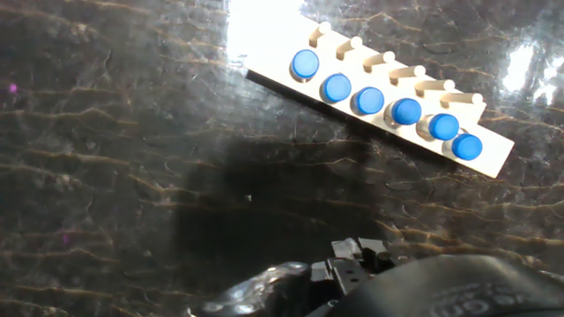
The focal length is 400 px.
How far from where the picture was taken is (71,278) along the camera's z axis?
1.102ft

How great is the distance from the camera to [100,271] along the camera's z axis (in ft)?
1.10

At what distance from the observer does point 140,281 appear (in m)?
0.34

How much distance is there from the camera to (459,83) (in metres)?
0.36

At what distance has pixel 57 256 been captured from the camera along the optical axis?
0.33 meters

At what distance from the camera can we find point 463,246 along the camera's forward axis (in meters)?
0.39

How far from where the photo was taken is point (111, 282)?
1.108 ft
